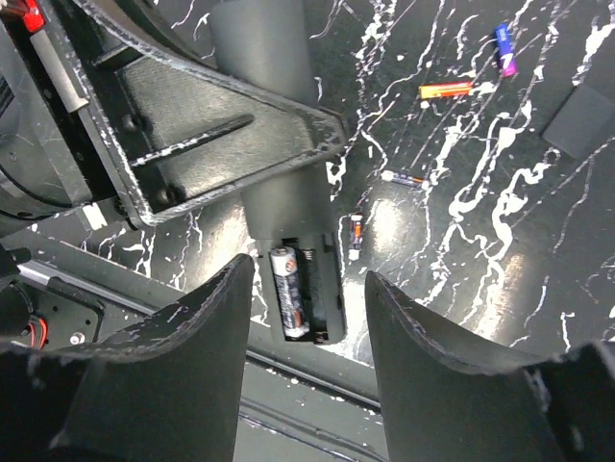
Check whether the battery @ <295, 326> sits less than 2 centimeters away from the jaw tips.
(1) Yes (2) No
(2) No
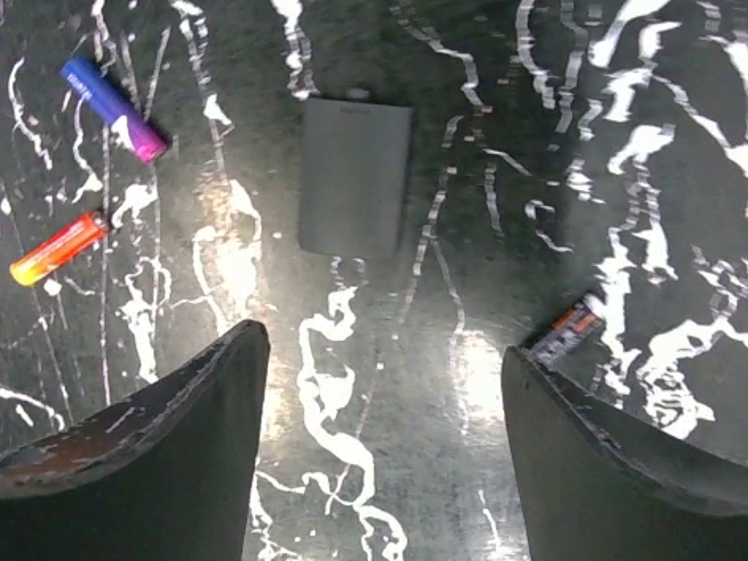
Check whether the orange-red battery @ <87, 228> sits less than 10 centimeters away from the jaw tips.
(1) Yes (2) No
(2) No
